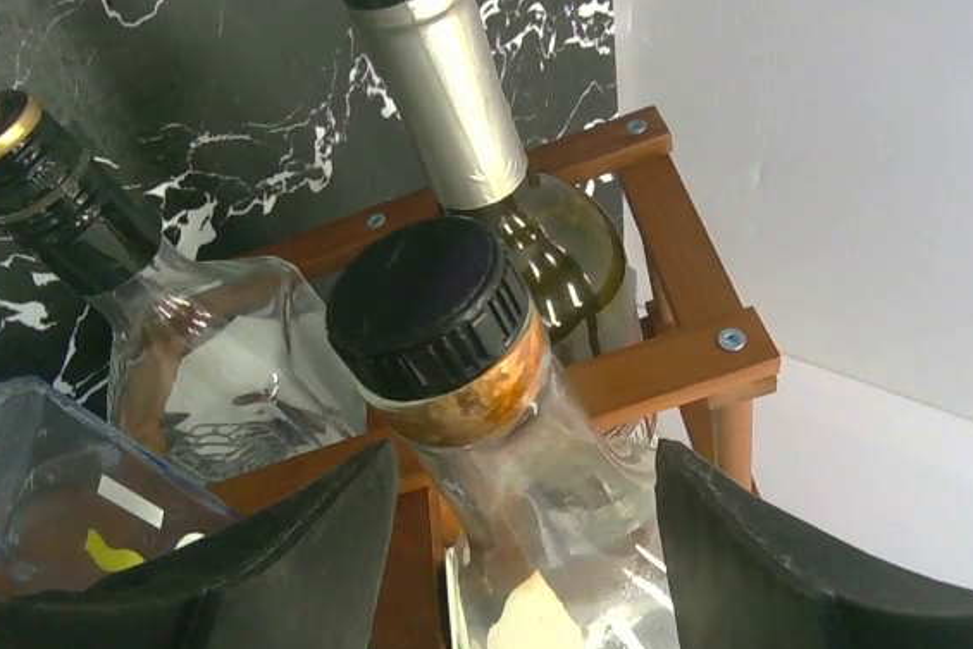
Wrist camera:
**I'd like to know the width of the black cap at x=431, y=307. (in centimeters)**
2.6

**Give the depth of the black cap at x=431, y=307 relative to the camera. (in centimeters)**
8.9

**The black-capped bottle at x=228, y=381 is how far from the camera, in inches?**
8.3

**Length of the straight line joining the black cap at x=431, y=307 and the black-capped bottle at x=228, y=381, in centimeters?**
14.8

